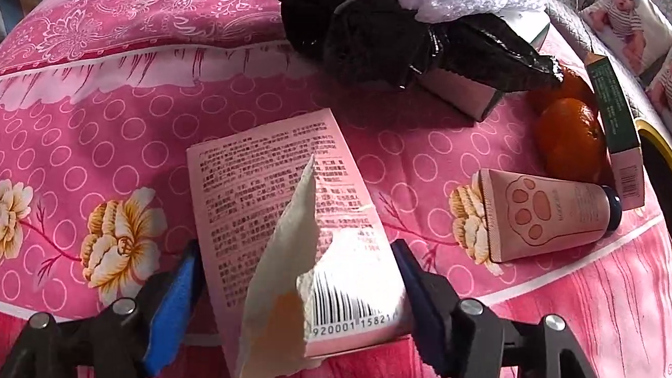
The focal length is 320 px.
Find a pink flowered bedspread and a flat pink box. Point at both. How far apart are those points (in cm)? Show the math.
Pink flowered bedspread: pixel (59, 156), depth: about 13.8 cm
Flat pink box: pixel (284, 208), depth: about 9.9 cm
Offset across the image: about 13.0 cm
Depth offset = 13.8 - 9.9 = 3.9 cm
Total distance = sqrt(offset across the image^2 + depth offset^2) = sqrt(13.0^2 + 3.9^2) = 13.6 cm
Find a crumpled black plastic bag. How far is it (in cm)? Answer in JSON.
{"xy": [382, 33], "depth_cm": 13.3}
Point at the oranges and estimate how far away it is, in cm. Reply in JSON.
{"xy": [568, 135], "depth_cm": 14.1}
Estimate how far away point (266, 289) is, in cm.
8.1
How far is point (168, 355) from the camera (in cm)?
6.9
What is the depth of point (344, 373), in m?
0.09
